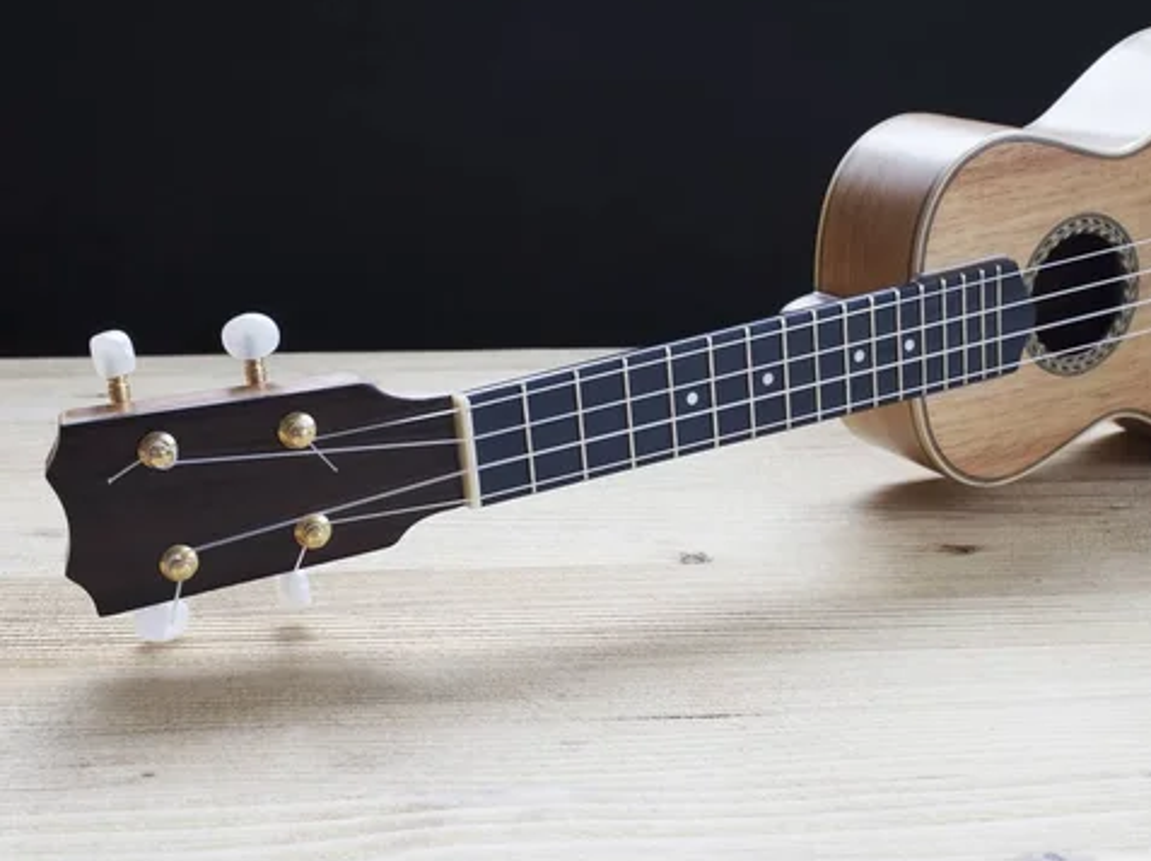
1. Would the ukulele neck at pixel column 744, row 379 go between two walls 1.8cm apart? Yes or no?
no
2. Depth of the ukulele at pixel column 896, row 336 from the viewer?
100.1cm
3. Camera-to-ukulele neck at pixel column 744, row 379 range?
97.6cm
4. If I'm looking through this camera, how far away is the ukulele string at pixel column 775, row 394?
98.3cm
